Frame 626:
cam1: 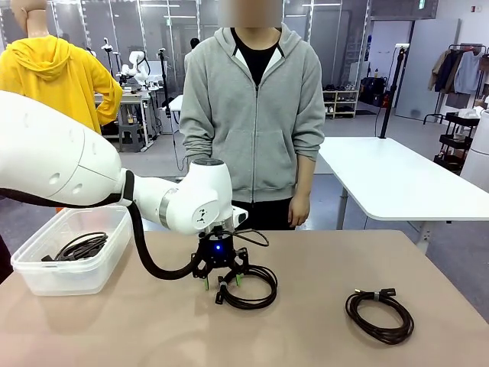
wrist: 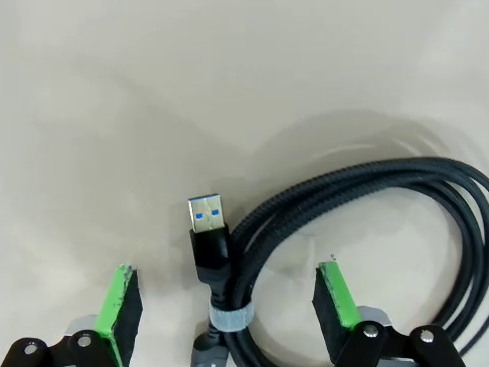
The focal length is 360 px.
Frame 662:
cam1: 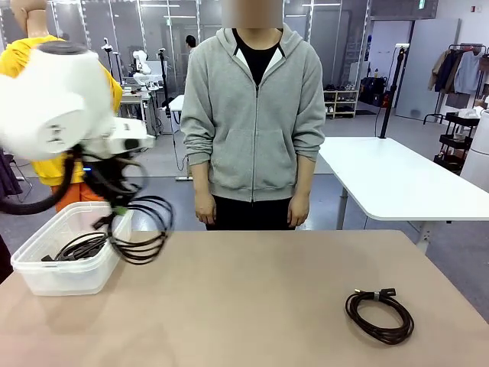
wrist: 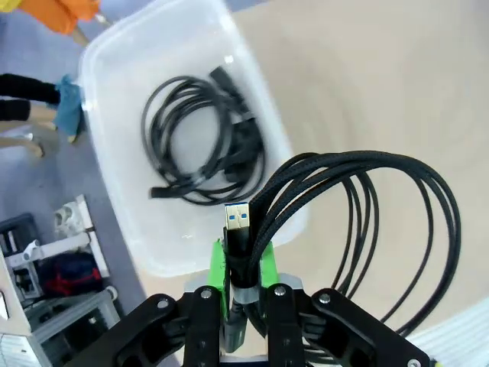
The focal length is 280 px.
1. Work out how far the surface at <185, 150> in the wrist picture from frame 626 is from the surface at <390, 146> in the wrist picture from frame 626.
8.0cm.
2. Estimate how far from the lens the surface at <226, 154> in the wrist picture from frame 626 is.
13.1cm.
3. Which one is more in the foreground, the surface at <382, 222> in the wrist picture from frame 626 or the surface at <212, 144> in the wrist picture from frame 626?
The surface at <212, 144> in the wrist picture from frame 626.
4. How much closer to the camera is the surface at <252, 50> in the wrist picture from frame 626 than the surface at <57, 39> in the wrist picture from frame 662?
136.8cm.
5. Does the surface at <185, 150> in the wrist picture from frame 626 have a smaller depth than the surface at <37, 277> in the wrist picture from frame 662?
Yes.
